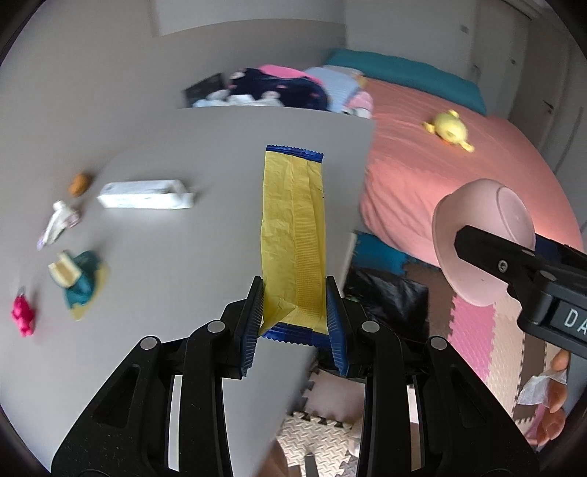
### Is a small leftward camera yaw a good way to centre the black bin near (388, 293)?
No.

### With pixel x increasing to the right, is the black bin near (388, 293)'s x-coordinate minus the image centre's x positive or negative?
Positive.

